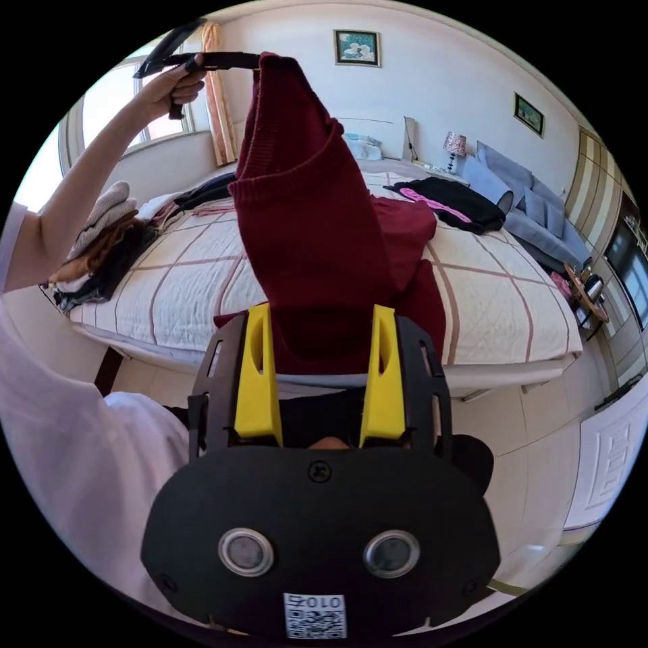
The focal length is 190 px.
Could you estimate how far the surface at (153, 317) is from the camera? Close to 0.289 metres.
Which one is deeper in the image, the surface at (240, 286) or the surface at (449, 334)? The surface at (240, 286) is deeper.
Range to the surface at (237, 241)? 0.354 metres from the camera.
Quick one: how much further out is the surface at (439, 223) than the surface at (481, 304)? The gap is 0.168 metres.
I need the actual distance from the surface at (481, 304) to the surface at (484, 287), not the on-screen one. That's roughly 0.047 metres.
